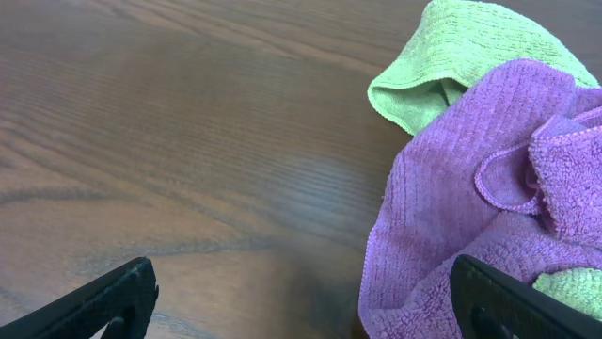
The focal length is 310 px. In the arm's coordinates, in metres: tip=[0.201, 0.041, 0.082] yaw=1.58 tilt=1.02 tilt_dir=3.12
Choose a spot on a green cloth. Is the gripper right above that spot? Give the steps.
Green cloth: at (574, 285)
Going straight down, the gripper lands at: (288, 321)
Offset right in the image ≈ 0.145 m
Offset up in the image ≈ 0.015 m
Image right, in the arm's axes = (cos(yaw), sin(yaw)) = (cos(1.58), sin(1.58)) = (-0.009, 1.000)
Image up, in the arm's axes = (-sin(yaw), cos(yaw)) = (-1.000, -0.009)
Move = offset right × image right + offset up × image up = 0.145 × (-0.009, 1.000) + 0.015 × (-1.000, -0.009) = (-0.016, 0.145) m
Target = tip + move = (0.201, 0.041) + (-0.016, 0.145) = (0.185, 0.186) m
Length of the move = √((-0.016)² + 0.145²) = 0.146 m
Lined up (within 0.02 m)? 0.146 ≥ 0.02, so no
